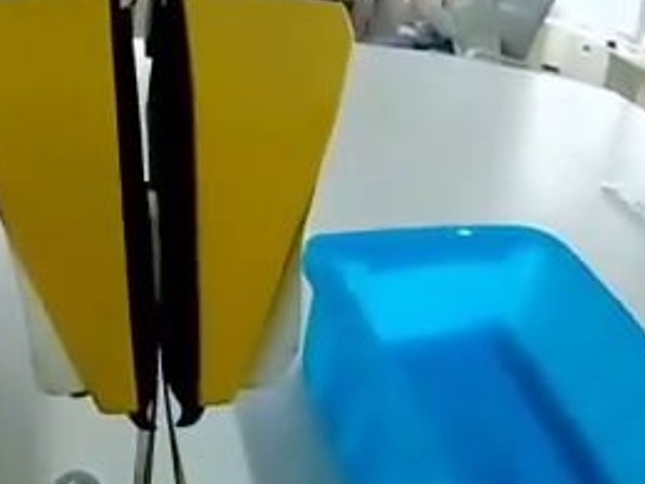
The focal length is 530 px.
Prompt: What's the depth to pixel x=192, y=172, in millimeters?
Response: 55 millimeters.

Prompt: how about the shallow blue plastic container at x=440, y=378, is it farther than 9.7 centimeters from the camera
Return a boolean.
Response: True

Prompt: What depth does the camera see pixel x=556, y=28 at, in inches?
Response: 119.3 inches.

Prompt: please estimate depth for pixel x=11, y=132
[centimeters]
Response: 4.7 centimeters.

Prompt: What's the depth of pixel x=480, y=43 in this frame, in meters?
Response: 1.985 meters.

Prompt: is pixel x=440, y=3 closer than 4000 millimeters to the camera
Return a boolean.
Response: True

